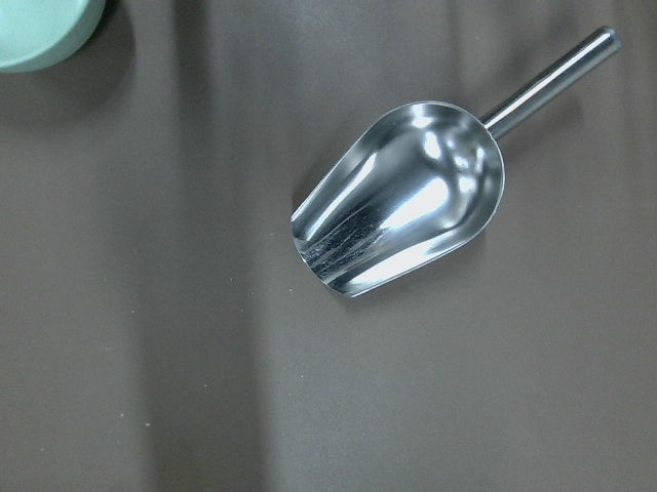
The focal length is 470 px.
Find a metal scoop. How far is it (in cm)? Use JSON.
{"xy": [416, 187], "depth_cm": 32.0}
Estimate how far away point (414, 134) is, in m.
0.315
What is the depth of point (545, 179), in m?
0.344
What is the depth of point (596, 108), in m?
0.344
